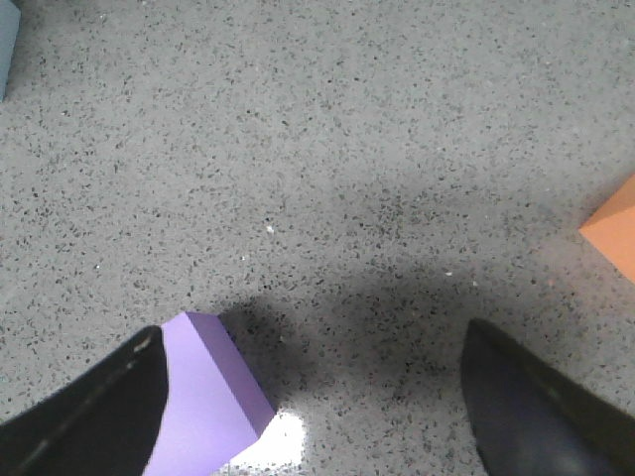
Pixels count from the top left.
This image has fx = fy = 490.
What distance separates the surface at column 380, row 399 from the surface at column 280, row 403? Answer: ~2 in
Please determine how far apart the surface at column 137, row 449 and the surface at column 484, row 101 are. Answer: Roughly 10 in.
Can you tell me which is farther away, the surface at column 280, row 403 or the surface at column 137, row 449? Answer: The surface at column 280, row 403 is more distant.
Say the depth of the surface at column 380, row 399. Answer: That's 10 in.
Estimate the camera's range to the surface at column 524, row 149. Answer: Depth: 11 in.
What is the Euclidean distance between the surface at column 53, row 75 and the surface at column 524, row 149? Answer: Around 11 in, point to point.
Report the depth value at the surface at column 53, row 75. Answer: 11 in.
